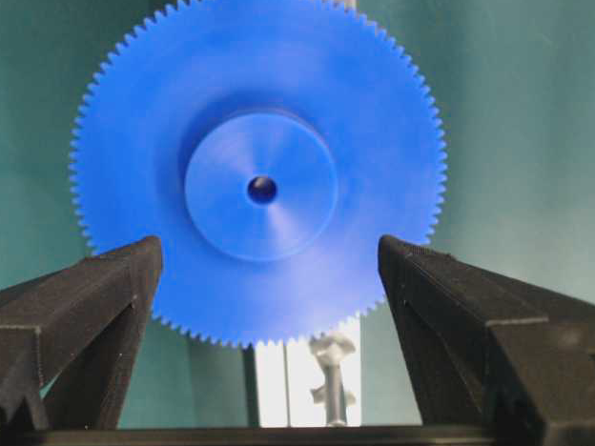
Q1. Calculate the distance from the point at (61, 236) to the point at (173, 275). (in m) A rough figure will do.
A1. 0.13 metres

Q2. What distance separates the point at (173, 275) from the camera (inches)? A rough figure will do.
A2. 10 inches

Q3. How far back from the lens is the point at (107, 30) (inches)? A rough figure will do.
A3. 13 inches

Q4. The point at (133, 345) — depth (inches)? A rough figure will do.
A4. 6 inches

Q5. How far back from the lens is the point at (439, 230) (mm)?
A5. 352 millimetres

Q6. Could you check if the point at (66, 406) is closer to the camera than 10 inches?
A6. yep

